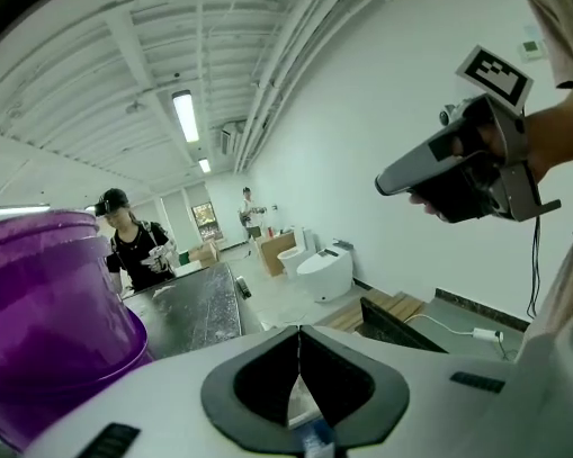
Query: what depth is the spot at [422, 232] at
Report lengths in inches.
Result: 43 in
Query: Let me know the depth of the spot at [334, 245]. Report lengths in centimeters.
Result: 213 cm
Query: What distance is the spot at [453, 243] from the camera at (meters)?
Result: 0.89 m
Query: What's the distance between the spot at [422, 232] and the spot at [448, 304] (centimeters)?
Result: 64 cm
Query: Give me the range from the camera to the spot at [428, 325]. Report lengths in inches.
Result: 35 in
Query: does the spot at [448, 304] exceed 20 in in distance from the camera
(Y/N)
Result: Y
